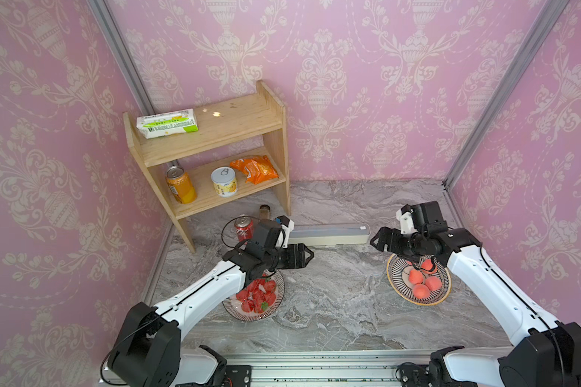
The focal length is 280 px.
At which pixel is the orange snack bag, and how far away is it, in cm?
(259, 169), 91.0 cm
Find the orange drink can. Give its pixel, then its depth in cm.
(181, 186), 80.9 cm
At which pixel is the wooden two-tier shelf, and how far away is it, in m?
(238, 149), 1.128 m
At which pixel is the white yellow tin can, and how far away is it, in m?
(223, 179), 0.868 m
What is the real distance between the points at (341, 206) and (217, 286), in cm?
71.9
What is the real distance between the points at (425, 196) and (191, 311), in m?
1.04
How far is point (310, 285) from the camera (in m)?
0.93
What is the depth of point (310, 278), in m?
0.94
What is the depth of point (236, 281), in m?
0.56
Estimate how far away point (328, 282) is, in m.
0.94
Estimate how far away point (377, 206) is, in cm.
114.8
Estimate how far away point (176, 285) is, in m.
0.93
